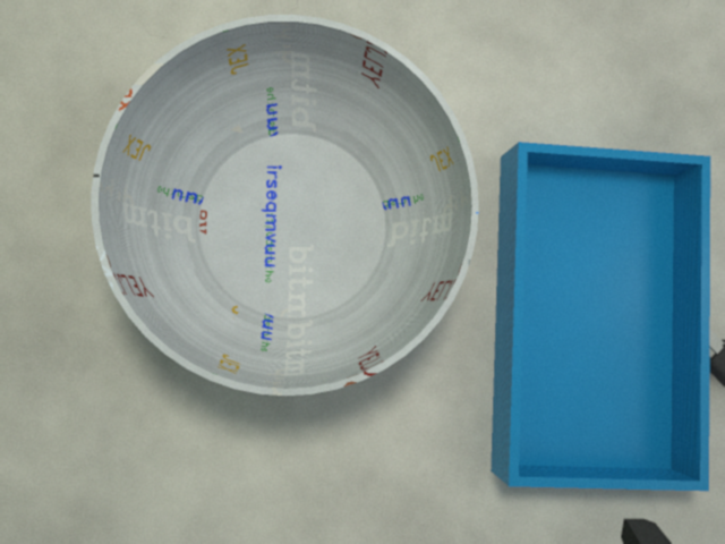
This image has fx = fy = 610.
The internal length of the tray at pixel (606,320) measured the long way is 16.7 cm.
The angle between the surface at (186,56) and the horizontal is 87°.
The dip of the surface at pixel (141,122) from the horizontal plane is 81°.
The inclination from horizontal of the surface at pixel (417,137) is 69°.
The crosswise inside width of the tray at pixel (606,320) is 9.7 cm.
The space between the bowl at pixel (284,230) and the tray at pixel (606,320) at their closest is 4.1 cm.
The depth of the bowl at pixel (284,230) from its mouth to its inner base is 7.0 cm.
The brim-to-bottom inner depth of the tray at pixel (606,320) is 2.6 cm.
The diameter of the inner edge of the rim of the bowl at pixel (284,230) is 15.8 cm.
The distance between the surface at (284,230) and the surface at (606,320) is 18.7 cm.
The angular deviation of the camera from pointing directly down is 7°.
